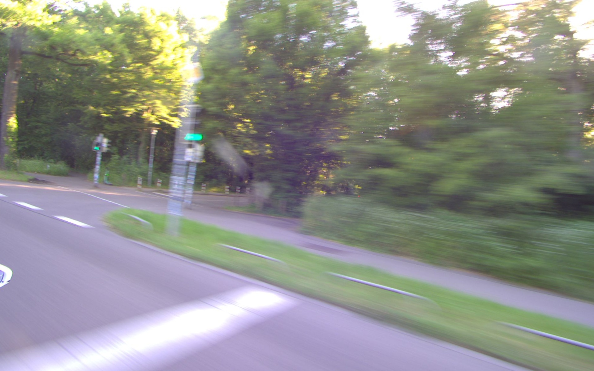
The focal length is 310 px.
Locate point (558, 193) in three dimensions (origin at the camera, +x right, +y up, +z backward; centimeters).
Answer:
(786, 2, -921)

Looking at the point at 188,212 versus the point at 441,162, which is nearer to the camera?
the point at 441,162

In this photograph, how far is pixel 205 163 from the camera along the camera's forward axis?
3277 centimetres

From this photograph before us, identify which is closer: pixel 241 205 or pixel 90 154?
pixel 241 205

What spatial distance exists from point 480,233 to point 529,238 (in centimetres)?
133

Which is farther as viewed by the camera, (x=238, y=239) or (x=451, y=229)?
(x=451, y=229)

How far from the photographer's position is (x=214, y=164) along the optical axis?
32.3 meters

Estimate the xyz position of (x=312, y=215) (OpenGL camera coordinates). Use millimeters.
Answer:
(525, -731, -10965)

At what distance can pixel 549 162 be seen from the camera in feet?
33.3

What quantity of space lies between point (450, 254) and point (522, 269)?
1.52m

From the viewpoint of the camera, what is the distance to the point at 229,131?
1786 cm

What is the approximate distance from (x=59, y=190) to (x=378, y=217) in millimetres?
14955

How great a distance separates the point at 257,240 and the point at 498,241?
230 inches

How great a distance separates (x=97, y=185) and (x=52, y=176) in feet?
21.6

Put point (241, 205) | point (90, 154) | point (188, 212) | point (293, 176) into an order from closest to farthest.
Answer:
point (188, 212), point (293, 176), point (241, 205), point (90, 154)

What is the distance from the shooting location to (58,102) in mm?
36152

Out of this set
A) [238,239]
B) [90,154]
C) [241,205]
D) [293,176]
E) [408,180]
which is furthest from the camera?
[90,154]

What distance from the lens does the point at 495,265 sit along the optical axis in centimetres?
698

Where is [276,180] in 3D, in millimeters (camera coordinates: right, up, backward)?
(-1250, 720, -17197)

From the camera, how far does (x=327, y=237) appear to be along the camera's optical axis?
32.8 ft

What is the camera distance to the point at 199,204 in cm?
1793

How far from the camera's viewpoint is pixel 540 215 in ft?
29.2

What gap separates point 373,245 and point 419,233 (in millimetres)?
1325
